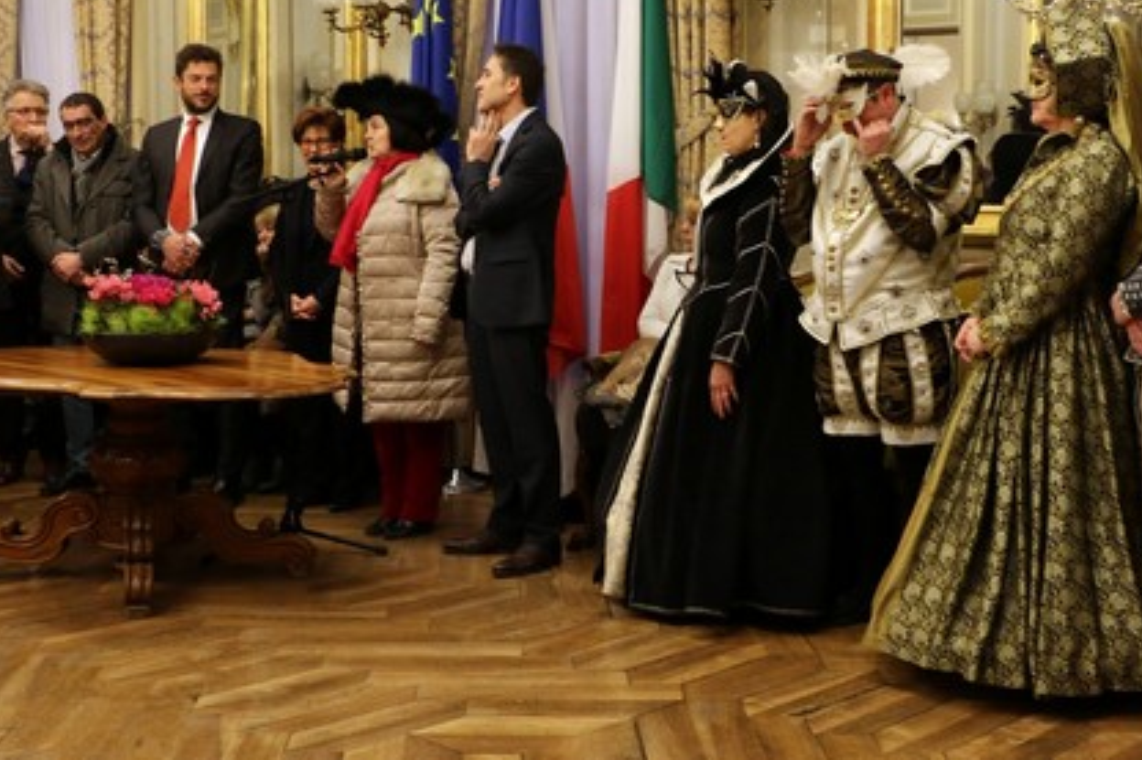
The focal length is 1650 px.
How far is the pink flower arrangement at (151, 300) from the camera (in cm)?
440.2
